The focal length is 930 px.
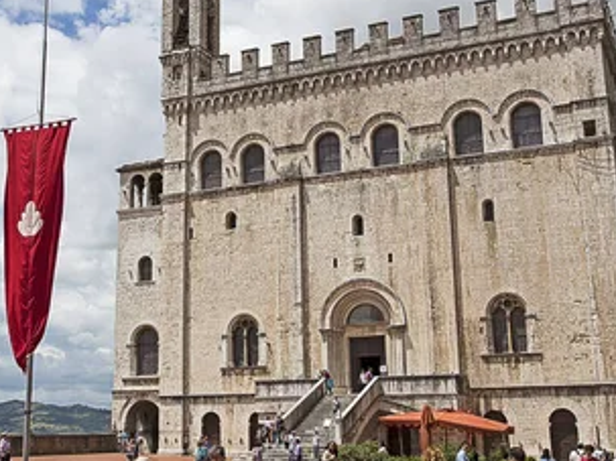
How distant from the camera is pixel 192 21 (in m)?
44.2

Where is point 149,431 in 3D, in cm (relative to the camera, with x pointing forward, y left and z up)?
(4393, 751, -951)

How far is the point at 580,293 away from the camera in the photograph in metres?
35.2

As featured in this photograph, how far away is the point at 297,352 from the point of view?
38658 mm

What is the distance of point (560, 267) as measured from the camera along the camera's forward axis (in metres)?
35.7

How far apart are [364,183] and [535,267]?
7.80m

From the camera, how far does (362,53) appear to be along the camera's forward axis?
40.5 m

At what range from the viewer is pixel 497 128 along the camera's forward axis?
1484 inches

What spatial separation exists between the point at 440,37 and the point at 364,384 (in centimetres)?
1474

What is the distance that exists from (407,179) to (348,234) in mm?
3345

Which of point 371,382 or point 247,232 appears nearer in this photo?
point 371,382

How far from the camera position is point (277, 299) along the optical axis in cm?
3971

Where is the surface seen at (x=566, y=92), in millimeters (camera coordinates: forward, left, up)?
(36735, -10039, 5402)

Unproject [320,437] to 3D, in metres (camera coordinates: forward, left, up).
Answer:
(31.81, -0.40, -7.02)

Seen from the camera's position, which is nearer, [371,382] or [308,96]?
[371,382]

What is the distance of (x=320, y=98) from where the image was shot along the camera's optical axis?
4089 cm

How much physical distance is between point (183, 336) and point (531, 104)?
17.8m

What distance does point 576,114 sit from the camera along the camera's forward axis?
36.4 meters

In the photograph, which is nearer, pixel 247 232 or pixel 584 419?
pixel 584 419

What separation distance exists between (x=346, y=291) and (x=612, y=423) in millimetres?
11265

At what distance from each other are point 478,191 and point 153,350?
17.0 meters
